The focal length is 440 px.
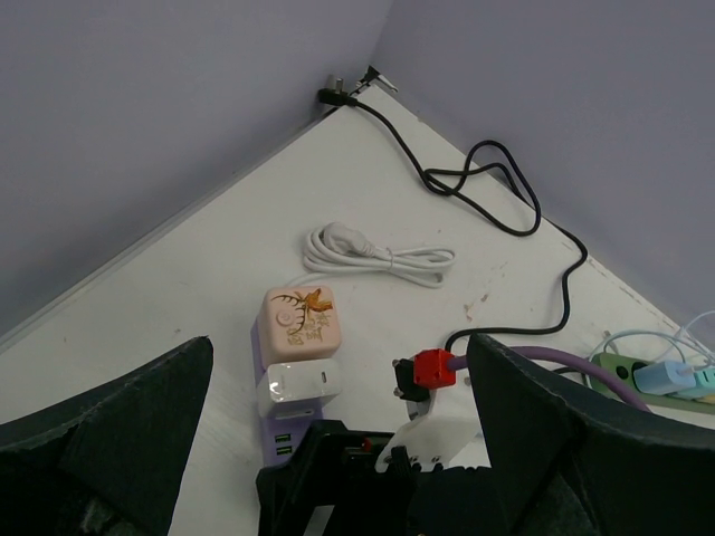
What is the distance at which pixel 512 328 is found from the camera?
516mm

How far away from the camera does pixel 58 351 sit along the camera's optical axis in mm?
350

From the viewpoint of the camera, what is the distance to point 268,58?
45.7 cm

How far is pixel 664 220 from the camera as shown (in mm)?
589

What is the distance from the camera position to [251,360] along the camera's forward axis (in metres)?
0.400

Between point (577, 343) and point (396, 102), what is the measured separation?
16.81 inches

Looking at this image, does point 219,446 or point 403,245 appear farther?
point 403,245

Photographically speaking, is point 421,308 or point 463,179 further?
point 463,179

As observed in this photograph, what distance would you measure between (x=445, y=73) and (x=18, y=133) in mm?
534

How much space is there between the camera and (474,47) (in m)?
0.591

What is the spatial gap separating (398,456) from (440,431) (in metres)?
0.027

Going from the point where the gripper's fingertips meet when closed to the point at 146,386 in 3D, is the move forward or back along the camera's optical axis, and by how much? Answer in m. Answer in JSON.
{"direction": "back", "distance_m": 0.046}

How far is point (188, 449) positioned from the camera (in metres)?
0.126

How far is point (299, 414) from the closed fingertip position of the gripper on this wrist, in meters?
0.236

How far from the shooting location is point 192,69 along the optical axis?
374 millimetres

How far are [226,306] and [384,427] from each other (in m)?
0.190

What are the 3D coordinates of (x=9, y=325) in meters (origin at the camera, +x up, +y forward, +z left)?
(-0.044, 0.352, 0.290)

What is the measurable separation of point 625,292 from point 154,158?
0.636 metres

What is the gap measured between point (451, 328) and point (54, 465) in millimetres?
451

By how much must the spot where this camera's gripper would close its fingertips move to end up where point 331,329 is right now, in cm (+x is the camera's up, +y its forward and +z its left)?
(-2.2, 19.6, 1.8)

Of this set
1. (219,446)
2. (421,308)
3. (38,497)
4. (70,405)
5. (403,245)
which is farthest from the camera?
(403,245)

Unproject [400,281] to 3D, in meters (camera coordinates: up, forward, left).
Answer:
(-0.012, 0.502, -0.041)

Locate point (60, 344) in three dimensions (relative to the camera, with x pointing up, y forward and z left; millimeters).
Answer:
(-60, 353, 249)

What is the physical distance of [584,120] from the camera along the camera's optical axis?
0.568 meters

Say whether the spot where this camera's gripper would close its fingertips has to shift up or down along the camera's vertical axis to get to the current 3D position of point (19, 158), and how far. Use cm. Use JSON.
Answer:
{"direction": "up", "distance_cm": 10.1}

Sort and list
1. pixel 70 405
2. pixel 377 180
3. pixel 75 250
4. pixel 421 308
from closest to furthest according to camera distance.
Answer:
pixel 70 405, pixel 75 250, pixel 421 308, pixel 377 180
